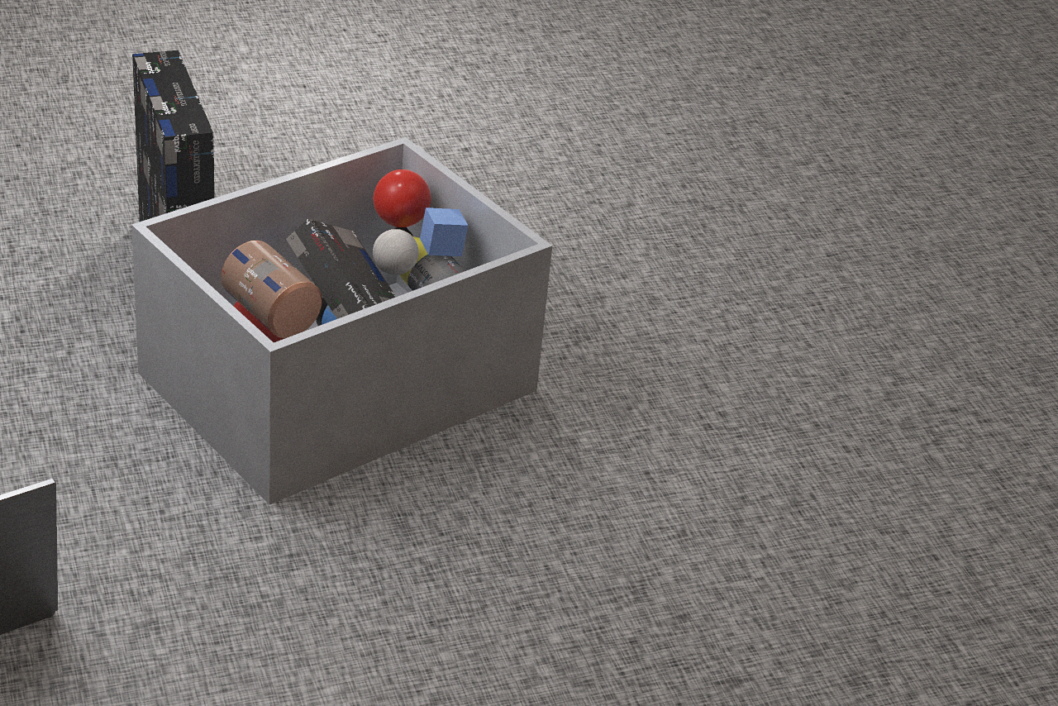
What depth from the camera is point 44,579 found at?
6.621ft

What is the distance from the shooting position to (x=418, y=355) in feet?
7.461

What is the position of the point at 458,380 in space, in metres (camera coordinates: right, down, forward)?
(-0.086, 0.034, 2.346)

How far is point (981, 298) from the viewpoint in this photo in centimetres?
271.5

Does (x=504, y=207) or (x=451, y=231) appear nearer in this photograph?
(x=451, y=231)

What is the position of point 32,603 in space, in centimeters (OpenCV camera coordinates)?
(-52.1, 26.3, 203.3)

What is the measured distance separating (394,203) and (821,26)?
4.029 feet

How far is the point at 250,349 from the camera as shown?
2148mm

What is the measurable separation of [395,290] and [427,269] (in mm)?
211

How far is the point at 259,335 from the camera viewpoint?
2.133 m

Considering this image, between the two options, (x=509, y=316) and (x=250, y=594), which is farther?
(x=509, y=316)

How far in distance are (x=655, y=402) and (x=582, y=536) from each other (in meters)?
0.284

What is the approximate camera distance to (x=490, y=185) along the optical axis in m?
2.850

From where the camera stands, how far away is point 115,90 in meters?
2.984

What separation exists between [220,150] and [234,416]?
0.740 m

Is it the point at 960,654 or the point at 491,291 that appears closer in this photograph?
the point at 960,654

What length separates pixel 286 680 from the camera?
202.0 cm
